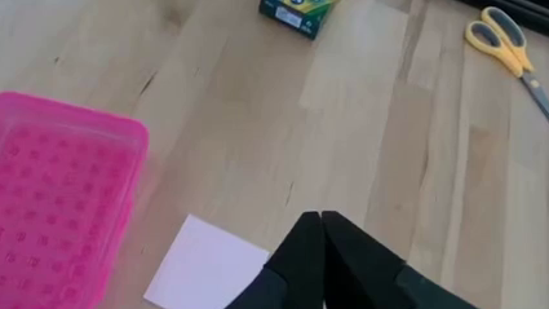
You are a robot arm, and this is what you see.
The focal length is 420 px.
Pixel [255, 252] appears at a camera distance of 0.351m.
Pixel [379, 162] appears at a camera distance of 0.417m.
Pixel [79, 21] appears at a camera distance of 0.428m.
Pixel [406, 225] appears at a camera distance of 0.391m.
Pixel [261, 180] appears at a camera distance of 0.385m.
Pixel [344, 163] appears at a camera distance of 0.409m.
